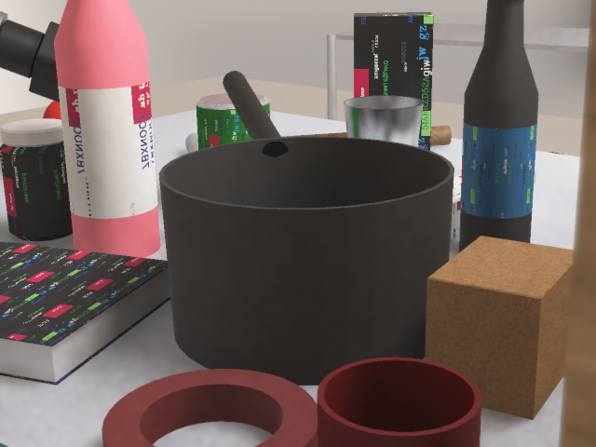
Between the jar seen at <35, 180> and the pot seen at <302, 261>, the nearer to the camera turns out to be the pot.
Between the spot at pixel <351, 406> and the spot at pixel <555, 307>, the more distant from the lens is the spot at pixel <555, 307>.
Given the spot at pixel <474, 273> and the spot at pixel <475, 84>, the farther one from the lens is the spot at pixel <475, 84>.
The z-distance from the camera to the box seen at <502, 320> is 51.7 cm.
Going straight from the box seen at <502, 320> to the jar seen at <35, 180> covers 47.9 cm.
